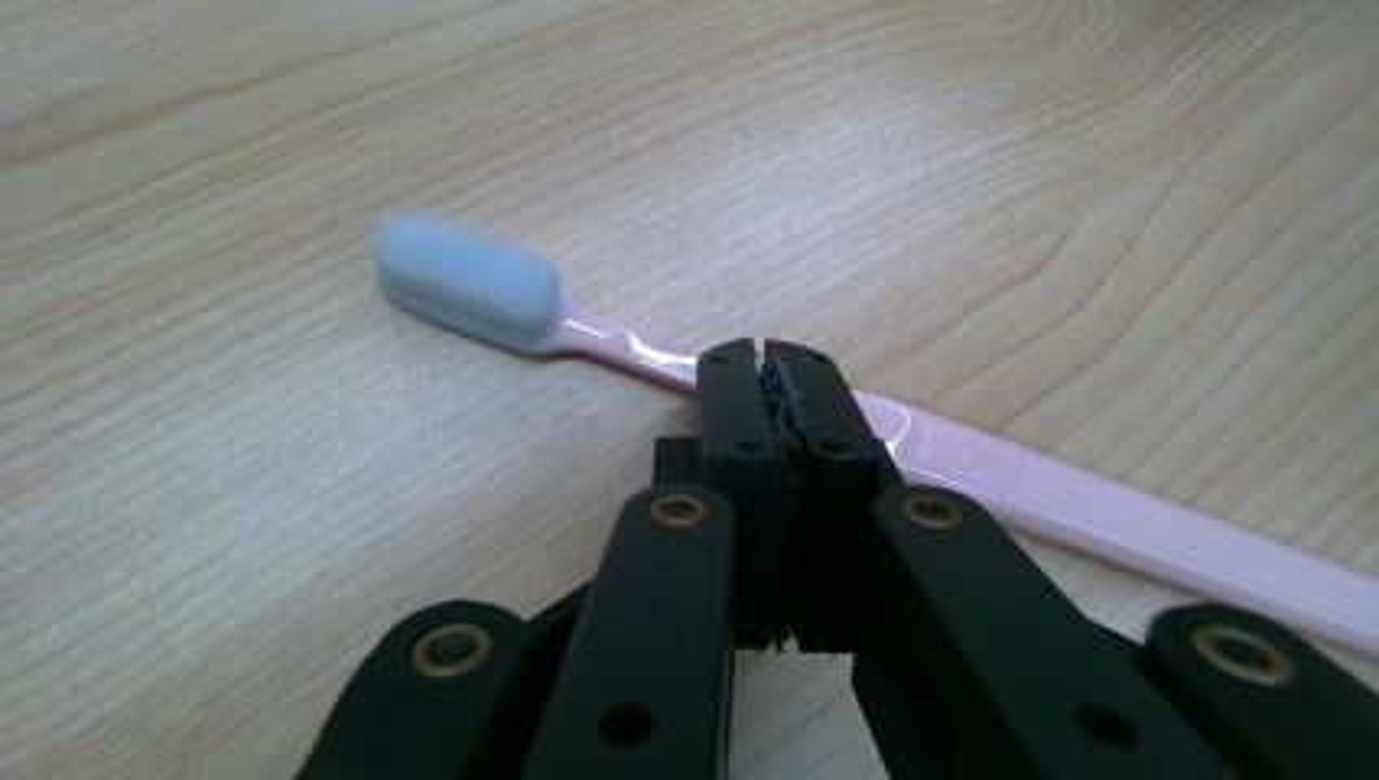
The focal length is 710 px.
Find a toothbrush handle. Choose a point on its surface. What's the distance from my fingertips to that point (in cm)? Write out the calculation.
Where the fingertips would meet: at (749, 437), depth ≈ 11.4 cm
Toothbrush handle: at (1052, 498), depth ≈ 11.7 cm
Ahead = object depth − fingertip depth = 11.7 − 11.4 = 0.3 cm
Right of the fingertips ≈ 5.1 cm
Down from the fingertips ≈ 1.1 cm
Total distance = √(ahead² + right² + down²) = √(0.3² + 5.1² + 1.1²) = 5.2 cm
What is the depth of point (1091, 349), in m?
0.124
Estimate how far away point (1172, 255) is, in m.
0.130
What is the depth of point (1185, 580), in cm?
11.6
